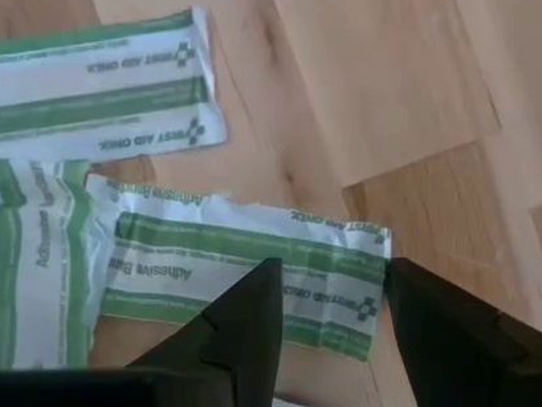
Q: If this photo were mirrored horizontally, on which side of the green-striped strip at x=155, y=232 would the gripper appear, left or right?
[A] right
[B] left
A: [B] left
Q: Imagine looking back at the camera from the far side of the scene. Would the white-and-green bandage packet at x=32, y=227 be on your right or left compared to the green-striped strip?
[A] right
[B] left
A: [A] right
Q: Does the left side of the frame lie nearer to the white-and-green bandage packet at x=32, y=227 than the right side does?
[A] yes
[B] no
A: [A] yes
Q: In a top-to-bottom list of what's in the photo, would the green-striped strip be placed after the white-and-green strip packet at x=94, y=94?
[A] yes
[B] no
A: [A] yes
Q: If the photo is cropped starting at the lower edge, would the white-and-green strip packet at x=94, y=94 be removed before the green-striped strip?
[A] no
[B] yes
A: [A] no
